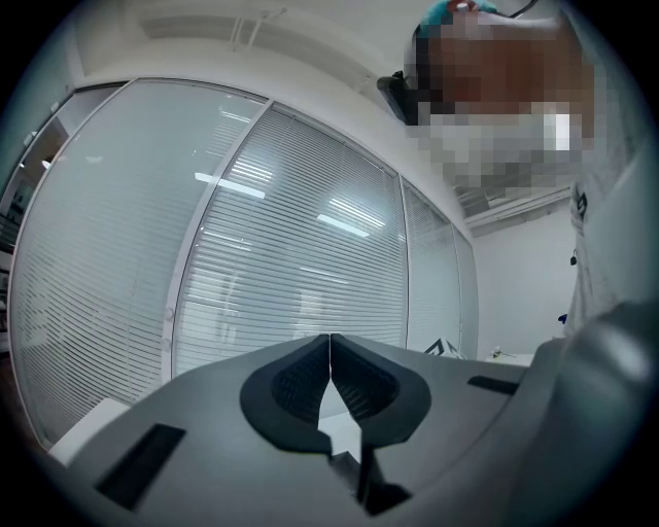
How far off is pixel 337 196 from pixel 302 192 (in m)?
0.198

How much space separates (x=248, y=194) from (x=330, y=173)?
461mm

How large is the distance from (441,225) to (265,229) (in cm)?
172.4

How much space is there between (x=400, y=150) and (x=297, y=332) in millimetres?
1802

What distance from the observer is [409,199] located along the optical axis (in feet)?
3.846

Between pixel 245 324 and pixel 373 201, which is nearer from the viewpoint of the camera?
pixel 245 324

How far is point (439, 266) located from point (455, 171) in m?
2.206

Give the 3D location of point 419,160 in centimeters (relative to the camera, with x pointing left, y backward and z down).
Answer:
(-110.5, -157.0, -126.7)

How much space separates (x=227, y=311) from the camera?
0.452 metres

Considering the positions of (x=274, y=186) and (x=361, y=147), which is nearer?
(x=274, y=186)

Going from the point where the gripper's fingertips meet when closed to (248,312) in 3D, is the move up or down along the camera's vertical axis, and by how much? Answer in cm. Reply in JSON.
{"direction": "down", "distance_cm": 12.1}

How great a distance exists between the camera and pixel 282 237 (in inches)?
23.58

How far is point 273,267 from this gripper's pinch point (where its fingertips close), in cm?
50.3

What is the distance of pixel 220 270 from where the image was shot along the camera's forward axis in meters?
0.464

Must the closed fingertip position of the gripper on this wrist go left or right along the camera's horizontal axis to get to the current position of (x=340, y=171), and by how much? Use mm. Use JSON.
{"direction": "right", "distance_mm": 50}

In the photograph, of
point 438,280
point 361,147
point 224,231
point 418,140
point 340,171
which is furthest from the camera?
point 418,140

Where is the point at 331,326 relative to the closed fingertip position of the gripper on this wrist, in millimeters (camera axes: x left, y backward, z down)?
(5, -518, 222)

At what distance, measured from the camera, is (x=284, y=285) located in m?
0.569

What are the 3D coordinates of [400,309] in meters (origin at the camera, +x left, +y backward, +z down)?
(-0.413, -0.858, 0.282)

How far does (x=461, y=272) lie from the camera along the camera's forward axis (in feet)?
5.207

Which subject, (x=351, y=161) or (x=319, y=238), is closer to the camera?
(x=319, y=238)

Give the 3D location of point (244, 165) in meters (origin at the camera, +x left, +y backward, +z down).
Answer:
(0.370, -0.557, -0.418)

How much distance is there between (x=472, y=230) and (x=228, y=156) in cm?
361.2

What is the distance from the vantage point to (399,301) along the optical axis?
864 mm

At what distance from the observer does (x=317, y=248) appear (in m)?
0.668

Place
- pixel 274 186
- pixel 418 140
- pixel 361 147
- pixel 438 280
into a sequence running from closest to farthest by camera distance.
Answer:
pixel 274 186 → pixel 361 147 → pixel 438 280 → pixel 418 140

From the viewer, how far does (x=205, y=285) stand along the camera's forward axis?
43.0cm
